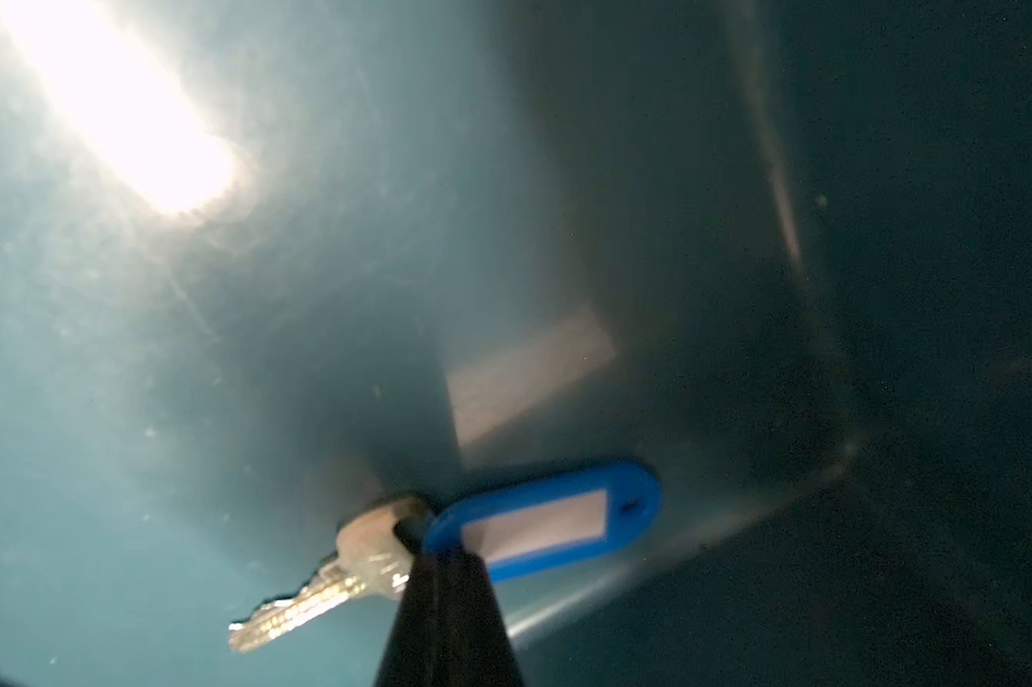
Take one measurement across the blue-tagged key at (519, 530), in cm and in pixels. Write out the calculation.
Physical span ≈ 4.6 cm
Edge pixels: (427, 553), (660, 496)
Apparent span = √((660 − 427)² + (553 − 496)²) = 240 px
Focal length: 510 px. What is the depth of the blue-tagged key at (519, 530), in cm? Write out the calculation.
Depth = focal length × physical span ÷ apparent span = 510 × 4.6 ÷ 240 = 9.8 cm
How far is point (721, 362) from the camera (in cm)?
9.5
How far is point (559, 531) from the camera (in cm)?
9.8
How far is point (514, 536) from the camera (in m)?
0.096
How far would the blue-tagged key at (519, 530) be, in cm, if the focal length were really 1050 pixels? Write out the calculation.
Depth = focal length × physical span ÷ apparent span = 1050 × 4.6 ÷ 240 = 20.1 cm
